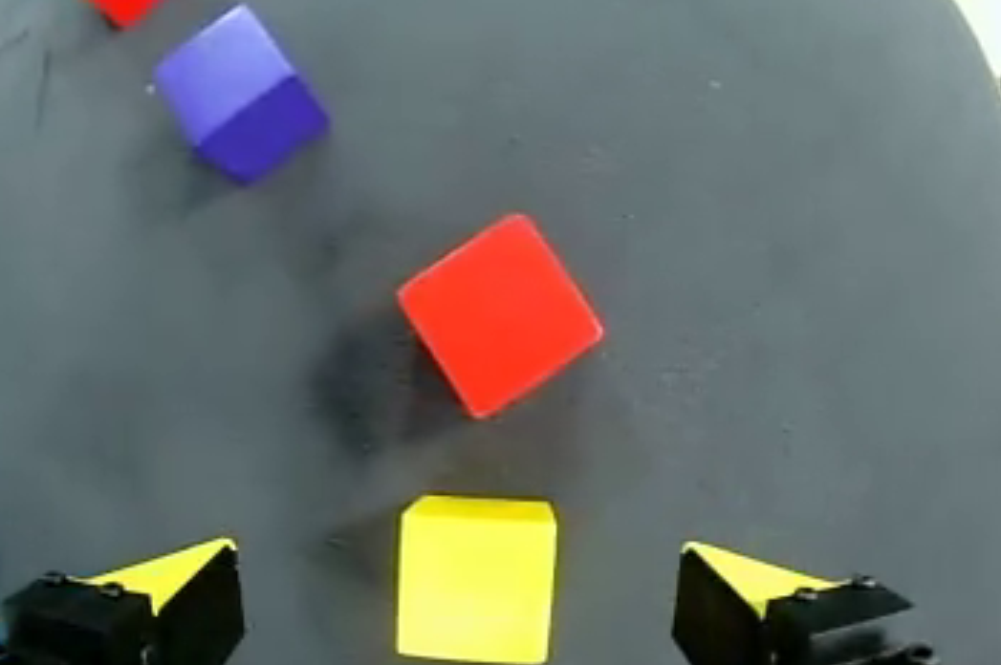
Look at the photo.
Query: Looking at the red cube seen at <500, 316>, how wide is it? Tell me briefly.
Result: My estimate is 3 cm.
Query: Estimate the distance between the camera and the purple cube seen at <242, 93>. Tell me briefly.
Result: Close to 13 cm.
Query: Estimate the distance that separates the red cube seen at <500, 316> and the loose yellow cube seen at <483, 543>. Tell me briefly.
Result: 4 cm or so.
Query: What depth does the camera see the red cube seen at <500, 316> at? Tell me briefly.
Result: About 11 cm from the camera.
